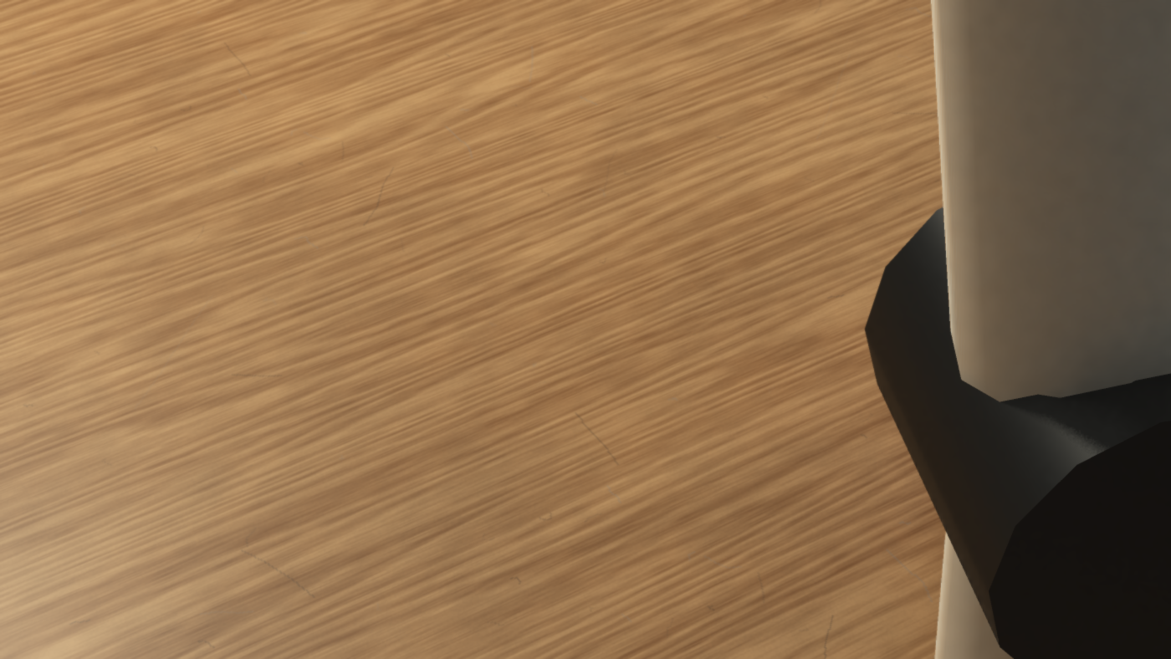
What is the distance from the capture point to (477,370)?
73.4 centimetres

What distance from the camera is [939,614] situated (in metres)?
0.477

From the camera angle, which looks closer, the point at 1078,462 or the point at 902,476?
the point at 1078,462

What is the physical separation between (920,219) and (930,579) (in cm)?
17.7

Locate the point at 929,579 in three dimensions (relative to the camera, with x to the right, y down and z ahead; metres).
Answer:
(0.100, 0.073, 0.652)

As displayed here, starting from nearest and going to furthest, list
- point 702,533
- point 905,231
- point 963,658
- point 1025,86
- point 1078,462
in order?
point 1025,86 → point 1078,462 → point 963,658 → point 702,533 → point 905,231

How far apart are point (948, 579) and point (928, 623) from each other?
0.602 ft

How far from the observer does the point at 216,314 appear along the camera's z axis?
0.763m

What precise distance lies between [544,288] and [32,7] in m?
0.294

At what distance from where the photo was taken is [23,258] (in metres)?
0.792

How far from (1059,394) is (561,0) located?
0.546 metres

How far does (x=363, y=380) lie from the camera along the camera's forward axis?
0.732 m

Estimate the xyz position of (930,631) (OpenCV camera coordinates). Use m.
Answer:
(0.098, 0.086, 0.636)

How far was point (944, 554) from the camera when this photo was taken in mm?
466

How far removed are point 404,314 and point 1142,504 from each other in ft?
1.307

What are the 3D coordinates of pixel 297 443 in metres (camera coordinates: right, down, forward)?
(-0.091, 0.036, 0.710)

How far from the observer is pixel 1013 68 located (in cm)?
35.8

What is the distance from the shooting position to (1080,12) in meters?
0.345

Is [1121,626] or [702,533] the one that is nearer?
[1121,626]

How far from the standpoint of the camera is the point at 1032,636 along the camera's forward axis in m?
0.412

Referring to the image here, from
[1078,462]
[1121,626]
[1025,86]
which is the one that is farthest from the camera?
[1121,626]

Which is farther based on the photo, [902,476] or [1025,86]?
[902,476]
